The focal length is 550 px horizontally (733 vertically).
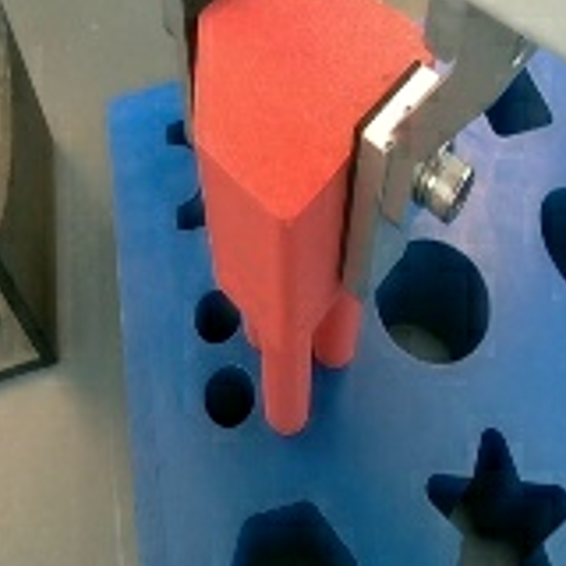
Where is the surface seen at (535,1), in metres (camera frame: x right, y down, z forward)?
(0.031, -0.026, 0.070)

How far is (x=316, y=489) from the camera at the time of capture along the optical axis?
0.185 meters

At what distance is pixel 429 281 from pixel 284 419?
0.096 metres

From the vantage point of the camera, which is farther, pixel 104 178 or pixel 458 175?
pixel 104 178

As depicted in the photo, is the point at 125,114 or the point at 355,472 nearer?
the point at 355,472

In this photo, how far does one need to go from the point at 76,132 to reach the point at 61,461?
162 millimetres

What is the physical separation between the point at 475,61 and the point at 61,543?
0.215 metres

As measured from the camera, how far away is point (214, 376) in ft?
0.676

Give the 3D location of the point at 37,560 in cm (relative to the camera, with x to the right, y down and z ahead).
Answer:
(-10.4, 8.8, 22.6)

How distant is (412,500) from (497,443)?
37 mm

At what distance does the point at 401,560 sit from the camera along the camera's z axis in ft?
0.573

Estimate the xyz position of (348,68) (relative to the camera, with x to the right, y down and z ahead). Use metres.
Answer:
(0.014, -0.035, 0.122)

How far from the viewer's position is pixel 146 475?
0.189m

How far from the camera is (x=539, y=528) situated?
20.1 centimetres

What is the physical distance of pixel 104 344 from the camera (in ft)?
0.887

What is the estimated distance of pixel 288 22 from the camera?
130 mm

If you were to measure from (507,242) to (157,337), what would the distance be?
0.470 ft

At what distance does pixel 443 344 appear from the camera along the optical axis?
0.261 meters

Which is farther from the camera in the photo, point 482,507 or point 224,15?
point 482,507

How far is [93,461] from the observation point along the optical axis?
24.5cm

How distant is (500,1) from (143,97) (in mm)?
225

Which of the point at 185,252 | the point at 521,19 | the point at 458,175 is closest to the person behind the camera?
the point at 521,19

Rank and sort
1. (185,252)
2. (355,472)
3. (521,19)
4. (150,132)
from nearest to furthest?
1. (521,19)
2. (355,472)
3. (185,252)
4. (150,132)
